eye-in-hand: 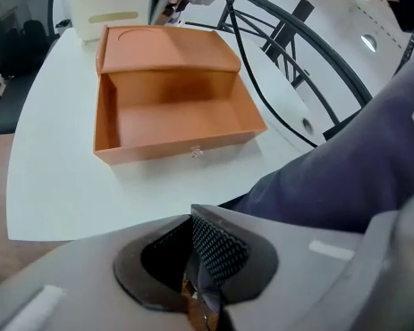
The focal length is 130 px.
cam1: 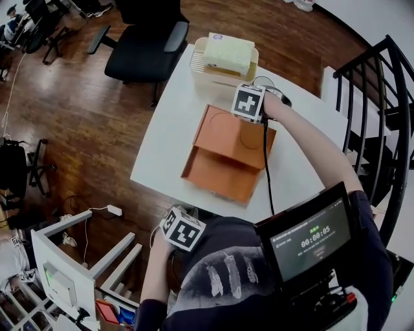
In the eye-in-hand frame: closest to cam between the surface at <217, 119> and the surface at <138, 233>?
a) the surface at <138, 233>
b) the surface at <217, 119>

a

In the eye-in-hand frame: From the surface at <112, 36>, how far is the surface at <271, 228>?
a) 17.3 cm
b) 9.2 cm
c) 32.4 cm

c

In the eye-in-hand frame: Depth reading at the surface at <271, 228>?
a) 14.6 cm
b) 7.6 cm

b

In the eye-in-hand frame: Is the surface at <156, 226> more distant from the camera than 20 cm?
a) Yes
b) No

b

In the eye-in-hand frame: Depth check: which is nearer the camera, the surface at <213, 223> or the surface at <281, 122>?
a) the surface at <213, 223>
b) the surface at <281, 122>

a

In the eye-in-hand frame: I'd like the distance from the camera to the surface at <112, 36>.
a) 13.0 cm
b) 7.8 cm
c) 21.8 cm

a

